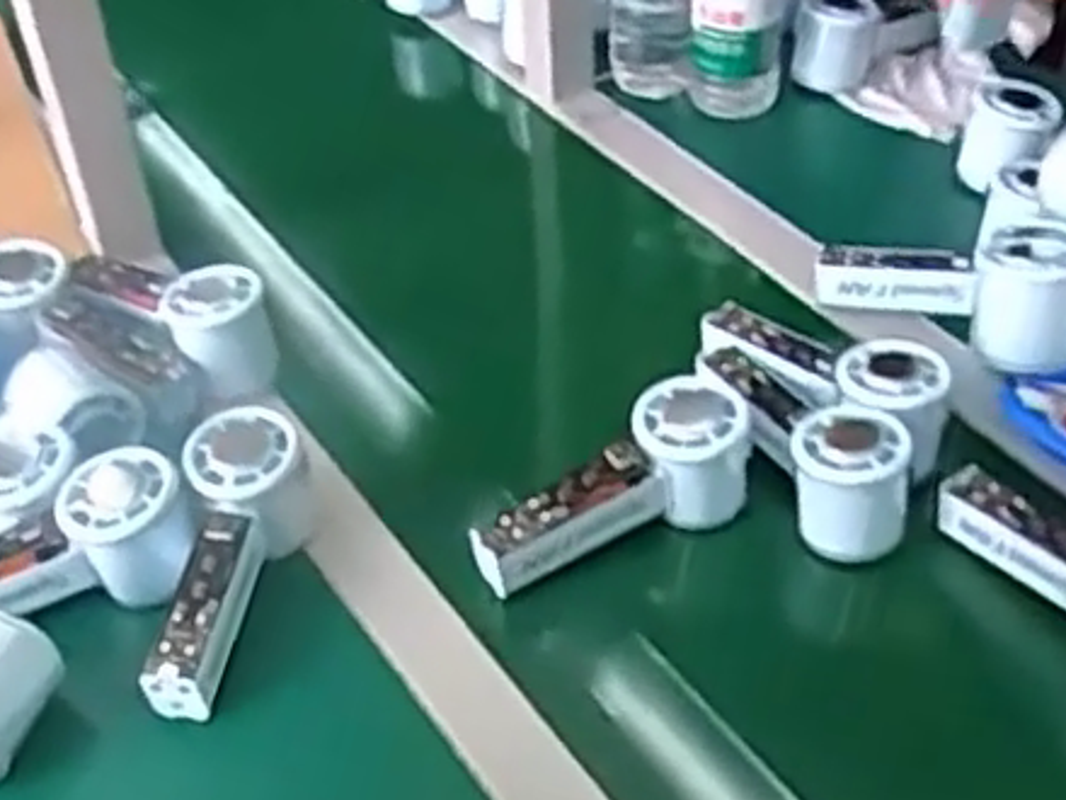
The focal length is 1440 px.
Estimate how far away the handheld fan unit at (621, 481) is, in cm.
72.8
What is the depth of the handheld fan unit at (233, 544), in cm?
69.5
